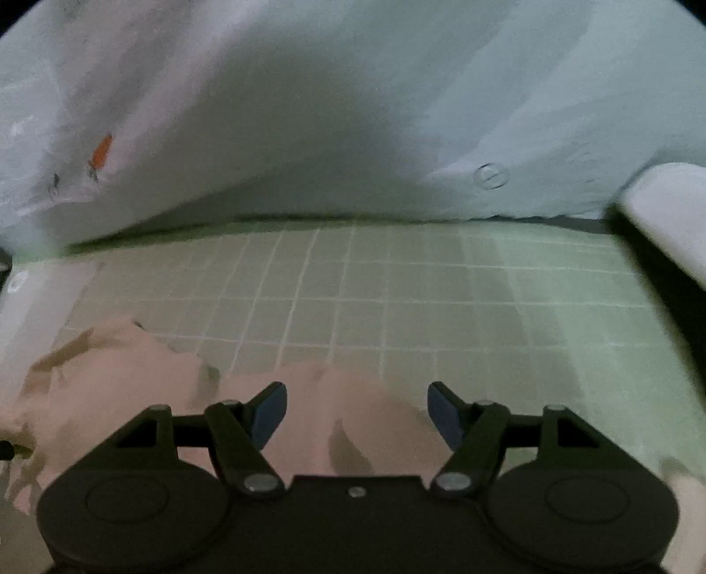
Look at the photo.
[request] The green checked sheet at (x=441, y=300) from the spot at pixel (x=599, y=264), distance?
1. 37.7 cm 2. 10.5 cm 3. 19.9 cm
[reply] 3
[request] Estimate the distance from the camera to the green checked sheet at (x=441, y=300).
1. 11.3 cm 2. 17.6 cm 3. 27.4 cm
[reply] 3
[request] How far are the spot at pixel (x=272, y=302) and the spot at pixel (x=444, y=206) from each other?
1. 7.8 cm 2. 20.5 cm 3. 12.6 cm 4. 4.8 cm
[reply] 2
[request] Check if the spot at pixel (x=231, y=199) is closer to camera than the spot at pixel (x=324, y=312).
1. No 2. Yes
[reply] 1
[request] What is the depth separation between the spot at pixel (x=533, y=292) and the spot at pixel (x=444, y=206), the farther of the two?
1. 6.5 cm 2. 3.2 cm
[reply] 1
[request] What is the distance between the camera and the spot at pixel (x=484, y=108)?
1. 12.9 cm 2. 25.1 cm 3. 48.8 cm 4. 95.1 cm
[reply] 2
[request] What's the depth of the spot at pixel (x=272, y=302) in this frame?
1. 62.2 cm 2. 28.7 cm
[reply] 2
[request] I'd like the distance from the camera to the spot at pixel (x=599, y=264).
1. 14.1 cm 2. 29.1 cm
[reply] 2
